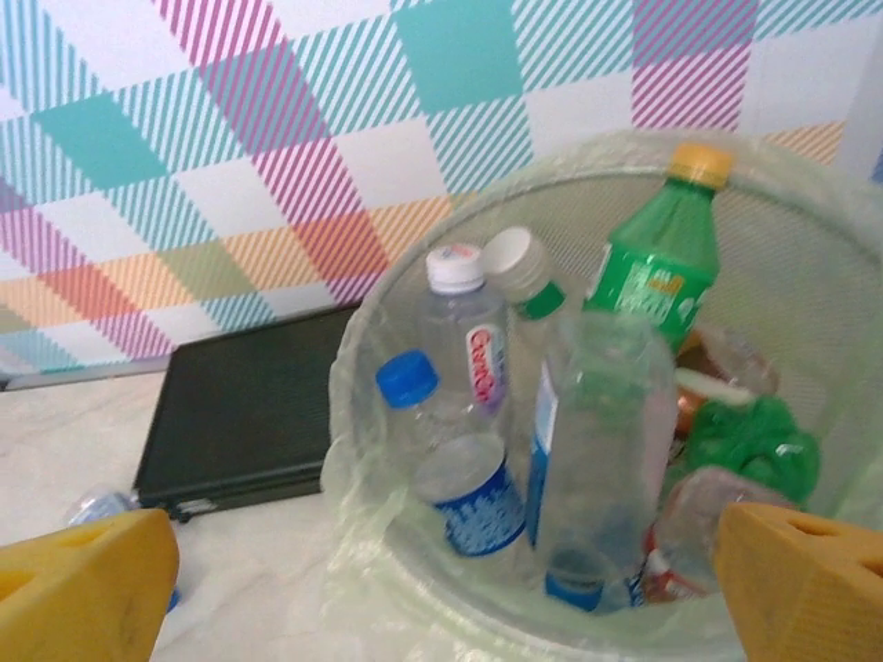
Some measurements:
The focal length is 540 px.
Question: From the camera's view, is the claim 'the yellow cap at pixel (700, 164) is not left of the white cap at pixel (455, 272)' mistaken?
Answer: no

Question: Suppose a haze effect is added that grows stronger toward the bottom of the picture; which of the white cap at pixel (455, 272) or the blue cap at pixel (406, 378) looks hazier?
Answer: the blue cap

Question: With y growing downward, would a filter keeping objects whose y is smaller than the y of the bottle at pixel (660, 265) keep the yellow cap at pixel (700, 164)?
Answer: yes

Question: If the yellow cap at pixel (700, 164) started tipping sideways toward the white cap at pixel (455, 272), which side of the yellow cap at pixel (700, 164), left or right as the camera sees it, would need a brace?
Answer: left

